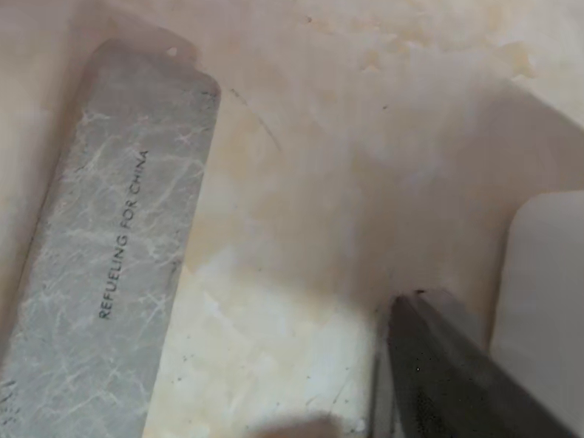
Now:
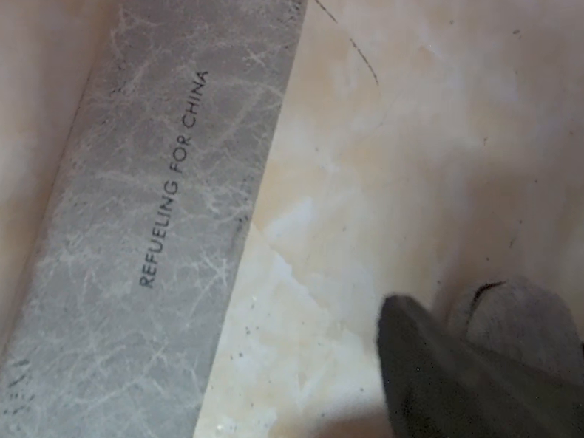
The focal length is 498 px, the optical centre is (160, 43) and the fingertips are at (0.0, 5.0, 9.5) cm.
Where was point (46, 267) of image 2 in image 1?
[29, 307]
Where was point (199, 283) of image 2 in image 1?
[144, 314]
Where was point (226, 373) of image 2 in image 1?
[167, 395]
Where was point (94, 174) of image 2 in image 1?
[64, 233]
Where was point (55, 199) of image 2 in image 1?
[34, 254]
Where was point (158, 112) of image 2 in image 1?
[111, 183]
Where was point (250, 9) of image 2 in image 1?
[178, 103]
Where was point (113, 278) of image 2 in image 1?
[79, 313]
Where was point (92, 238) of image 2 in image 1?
[63, 283]
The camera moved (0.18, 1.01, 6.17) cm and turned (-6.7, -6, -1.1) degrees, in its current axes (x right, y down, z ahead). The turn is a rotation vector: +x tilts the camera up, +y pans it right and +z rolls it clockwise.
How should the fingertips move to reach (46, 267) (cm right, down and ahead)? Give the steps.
In image 1: (29, 307)
Lens distortion: small
With the camera's turn undone = (29, 307) rotated by (6.7, 6, 1.1) degrees = (85, 230)
Parallax in x = 85 - 46 = 39 px
Pixels from centre = 85 - 160 = -75 px
Depth = (focal length * move right - pixels from centre * move ahead) / parallax = (498 * 0.18 - (-75) * 6.17) / 39 = (89.64 - (-462.75)) / 39 = 552.39 / 39 = 14.2 cm
Right of the camera ~ -3.3 cm
Down from the camera ~ 6.0 cm
From the fingertips = (right, down, depth) - fingertips = (-3.3, 6.0, 14.2) - (0.0, 5.0, 9.5) = (-3.3, 1.0, 4.7) cm
Would closing now pinch that exact spot? no
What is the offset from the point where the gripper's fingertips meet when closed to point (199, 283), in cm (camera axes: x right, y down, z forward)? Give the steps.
In image 1: (144, 314)
Lens distortion: small, but non-square pixels can throw off triangulation
Depth ~ 15.9 cm
Right of the camera ~ 1.2 cm
Down from the camera ~ 7.2 cm
From the fingertips = (right, down, depth) - fingertips = (1.2, 7.2, 15.9) - (0.0, 5.0, 9.5) = (1.2, 2.2, 6.4) cm
Would closing now pinch that exact spot? no
